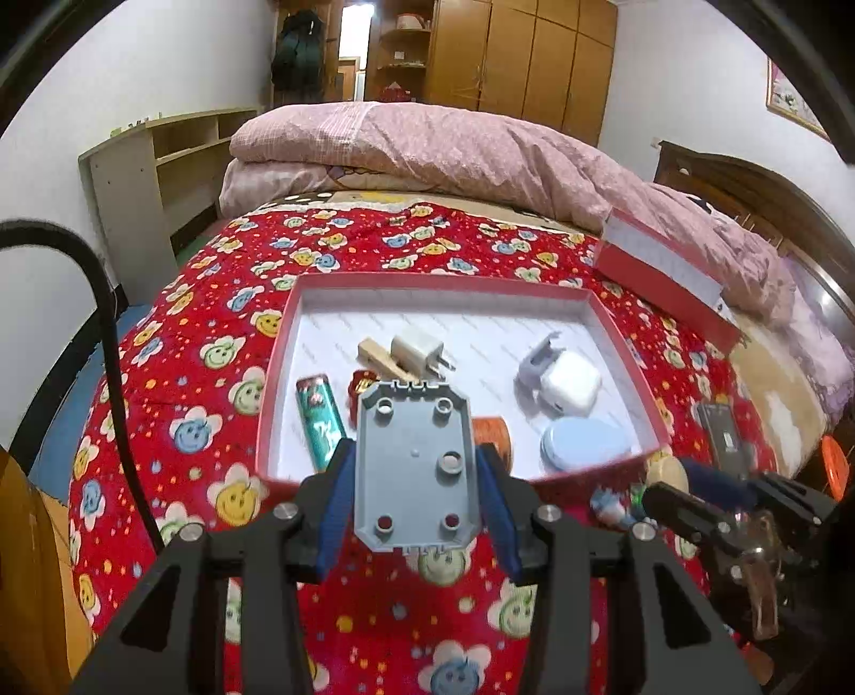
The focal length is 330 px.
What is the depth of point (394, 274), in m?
0.265
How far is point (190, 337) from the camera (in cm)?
23.6
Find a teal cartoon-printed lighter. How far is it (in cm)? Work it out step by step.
Pixel: (321, 421)
Edges: (304, 427), (340, 416)
Size in pixels = √((340 − 304)² + (427 − 416)²) = 38 px
True size ≈ 2.4 cm
Distance from the camera = focal length × true size / size in pixels = 330 × 2.4 / 38 = 20.8 cm
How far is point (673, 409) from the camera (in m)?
0.245
